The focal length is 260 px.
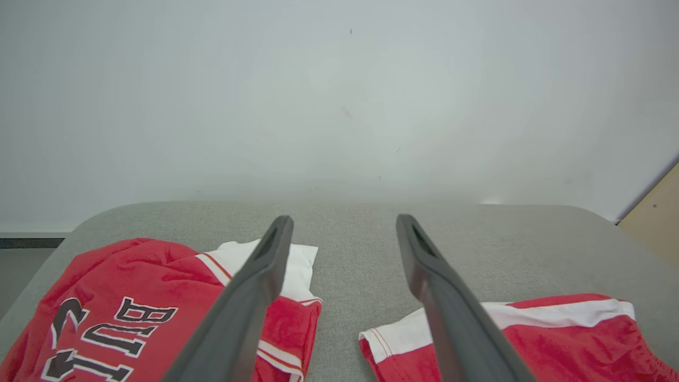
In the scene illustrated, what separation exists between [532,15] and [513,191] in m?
0.530

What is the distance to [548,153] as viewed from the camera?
0.798m

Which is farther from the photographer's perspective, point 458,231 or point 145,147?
point 145,147

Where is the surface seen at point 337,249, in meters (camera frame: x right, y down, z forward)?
(-0.003, 0.083, 0.348)

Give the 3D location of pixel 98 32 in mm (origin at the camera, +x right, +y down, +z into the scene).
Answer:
(-403, -259, 411)

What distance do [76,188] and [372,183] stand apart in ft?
2.290

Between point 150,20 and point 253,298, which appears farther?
point 150,20

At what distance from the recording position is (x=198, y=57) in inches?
18.41

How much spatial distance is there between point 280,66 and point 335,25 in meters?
0.128

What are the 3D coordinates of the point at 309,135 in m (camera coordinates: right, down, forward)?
(-0.069, -0.119, 0.601)

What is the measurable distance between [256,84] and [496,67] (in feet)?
1.782

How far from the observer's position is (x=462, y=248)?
38.6 centimetres

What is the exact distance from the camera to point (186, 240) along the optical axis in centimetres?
33.4

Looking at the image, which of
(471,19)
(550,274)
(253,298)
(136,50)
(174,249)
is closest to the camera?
(253,298)

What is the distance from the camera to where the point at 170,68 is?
46.7 cm

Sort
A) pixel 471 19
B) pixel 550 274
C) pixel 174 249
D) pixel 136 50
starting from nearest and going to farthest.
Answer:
pixel 174 249 → pixel 550 274 → pixel 136 50 → pixel 471 19

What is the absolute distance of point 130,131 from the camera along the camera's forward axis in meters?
0.515

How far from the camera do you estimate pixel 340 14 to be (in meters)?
0.475

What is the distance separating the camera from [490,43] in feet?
1.853

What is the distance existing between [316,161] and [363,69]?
23.4 cm

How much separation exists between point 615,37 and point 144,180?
120.0 cm

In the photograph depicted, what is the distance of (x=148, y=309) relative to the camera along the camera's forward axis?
22.3 centimetres

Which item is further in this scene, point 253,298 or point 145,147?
point 145,147
